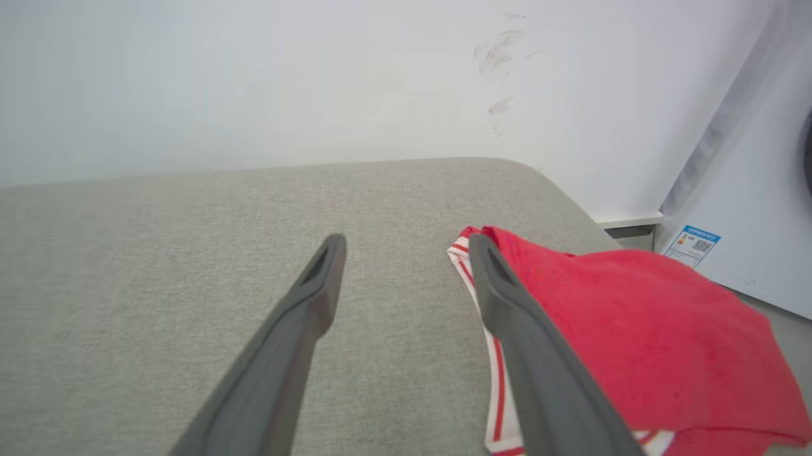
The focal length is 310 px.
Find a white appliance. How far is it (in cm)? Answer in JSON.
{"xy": [749, 221], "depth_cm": 70.7}
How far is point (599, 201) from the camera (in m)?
0.75
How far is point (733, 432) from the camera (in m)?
0.14
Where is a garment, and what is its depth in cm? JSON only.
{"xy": [635, 329], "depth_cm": 17.9}
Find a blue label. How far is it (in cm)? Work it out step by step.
Position in the image: (691, 243)
Edges: (678, 235), (705, 255)
Size in pixels = √((705 − 678)² + (255 − 235)²) = 34 px
Physical size ≈ 9.3 cm
Depth = focal length × physical size ÷ size in pixels = 310 × 9.3 ÷ 34 = 84.8 cm
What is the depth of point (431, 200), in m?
0.33
